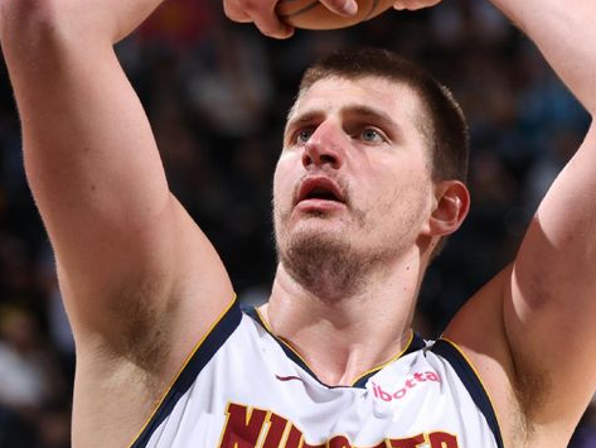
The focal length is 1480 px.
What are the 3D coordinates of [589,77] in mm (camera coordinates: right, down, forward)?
(656, -329, 3312)

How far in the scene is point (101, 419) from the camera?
3.20m

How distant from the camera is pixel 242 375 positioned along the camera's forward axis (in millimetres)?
3292

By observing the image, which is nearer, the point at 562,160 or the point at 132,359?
the point at 132,359

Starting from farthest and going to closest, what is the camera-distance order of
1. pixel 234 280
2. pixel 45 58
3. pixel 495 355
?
1. pixel 234 280
2. pixel 495 355
3. pixel 45 58

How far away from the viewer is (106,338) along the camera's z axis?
3.19m

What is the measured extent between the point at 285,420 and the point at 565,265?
2.37 feet

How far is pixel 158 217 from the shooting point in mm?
3152

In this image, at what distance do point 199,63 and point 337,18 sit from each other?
8.55 m

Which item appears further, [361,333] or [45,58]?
[361,333]

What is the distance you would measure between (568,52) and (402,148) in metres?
0.47

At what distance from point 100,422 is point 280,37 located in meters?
1.10

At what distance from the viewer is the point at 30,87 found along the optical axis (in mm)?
2987

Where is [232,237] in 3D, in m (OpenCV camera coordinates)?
(-0.47, 0.10, 10.62)

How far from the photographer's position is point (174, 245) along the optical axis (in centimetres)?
323

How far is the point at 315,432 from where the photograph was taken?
3.24 metres

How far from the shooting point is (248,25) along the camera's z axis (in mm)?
12802

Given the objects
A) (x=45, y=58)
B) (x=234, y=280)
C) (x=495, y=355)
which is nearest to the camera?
(x=45, y=58)

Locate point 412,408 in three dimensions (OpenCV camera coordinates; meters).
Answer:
(0.26, 0.41, 3.33)

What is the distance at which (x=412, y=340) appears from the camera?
3661 mm

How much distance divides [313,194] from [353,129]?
0.22m

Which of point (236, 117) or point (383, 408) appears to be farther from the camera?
point (236, 117)

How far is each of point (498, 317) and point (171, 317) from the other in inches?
31.8
